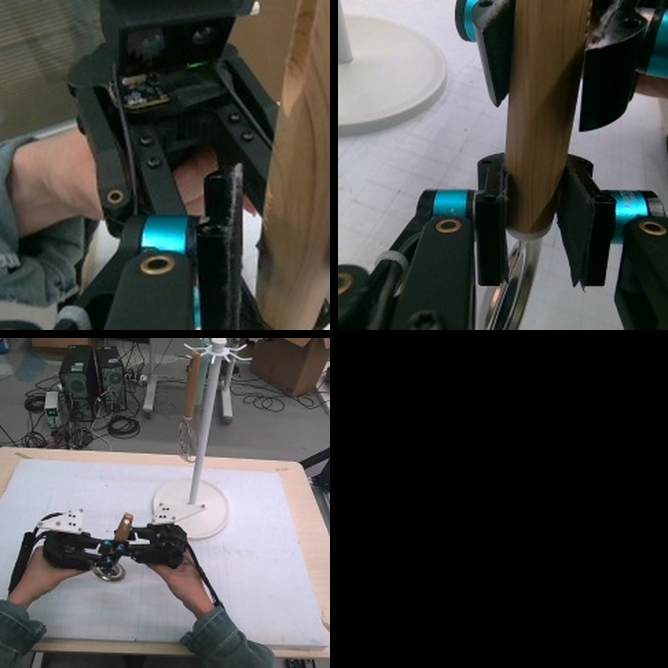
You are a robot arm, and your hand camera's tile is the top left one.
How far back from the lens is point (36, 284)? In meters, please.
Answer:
0.282 meters
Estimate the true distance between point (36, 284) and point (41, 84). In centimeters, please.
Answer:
246.2 centimeters
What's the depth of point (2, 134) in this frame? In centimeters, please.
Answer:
273.9 centimeters
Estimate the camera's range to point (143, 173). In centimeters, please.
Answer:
15.7 centimeters
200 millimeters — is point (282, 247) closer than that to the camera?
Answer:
Yes
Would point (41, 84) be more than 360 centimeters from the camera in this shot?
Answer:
No
